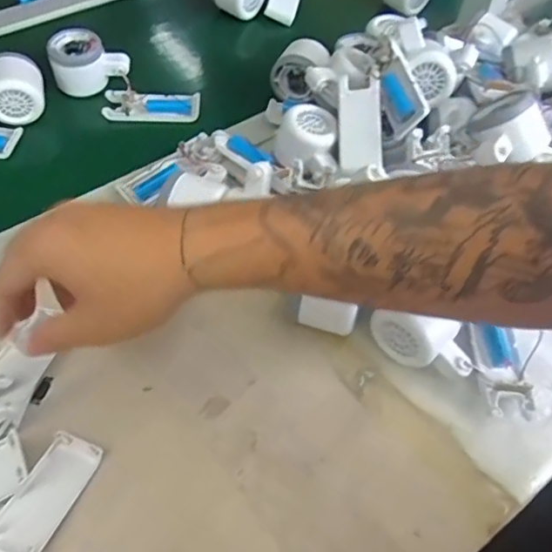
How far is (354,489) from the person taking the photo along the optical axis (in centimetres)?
40.1

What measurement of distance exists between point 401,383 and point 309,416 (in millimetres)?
81

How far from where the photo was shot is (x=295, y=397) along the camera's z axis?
0.437 meters

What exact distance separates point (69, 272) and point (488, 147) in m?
0.359

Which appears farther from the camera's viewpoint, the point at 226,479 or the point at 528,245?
the point at 226,479

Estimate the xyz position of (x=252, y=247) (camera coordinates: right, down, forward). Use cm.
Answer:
(-1.3, -1.5, 29.0)

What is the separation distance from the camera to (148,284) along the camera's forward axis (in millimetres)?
301

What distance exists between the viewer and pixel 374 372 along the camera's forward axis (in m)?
0.454

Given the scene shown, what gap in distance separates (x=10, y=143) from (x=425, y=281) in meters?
0.472

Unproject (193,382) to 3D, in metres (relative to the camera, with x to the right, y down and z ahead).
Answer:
(-0.066, 0.085, 0.437)

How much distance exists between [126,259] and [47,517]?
19.6 centimetres

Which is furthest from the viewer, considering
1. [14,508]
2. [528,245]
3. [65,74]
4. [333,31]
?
[333,31]

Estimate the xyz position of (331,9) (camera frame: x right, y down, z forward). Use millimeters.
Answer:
(119, -573, 1166)

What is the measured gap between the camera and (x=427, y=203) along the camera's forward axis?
0.280m

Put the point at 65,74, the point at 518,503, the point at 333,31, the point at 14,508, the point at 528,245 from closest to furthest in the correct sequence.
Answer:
the point at 528,245 < the point at 14,508 < the point at 518,503 < the point at 65,74 < the point at 333,31

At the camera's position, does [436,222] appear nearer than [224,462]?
Yes

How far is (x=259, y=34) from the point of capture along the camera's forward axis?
0.732 meters

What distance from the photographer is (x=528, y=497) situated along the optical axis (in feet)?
1.353

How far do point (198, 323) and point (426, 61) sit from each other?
32.0cm

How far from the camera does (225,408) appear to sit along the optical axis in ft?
1.398

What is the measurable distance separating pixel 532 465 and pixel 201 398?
25.9cm

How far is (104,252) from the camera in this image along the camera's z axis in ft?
0.986

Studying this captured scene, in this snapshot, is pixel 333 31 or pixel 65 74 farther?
pixel 333 31
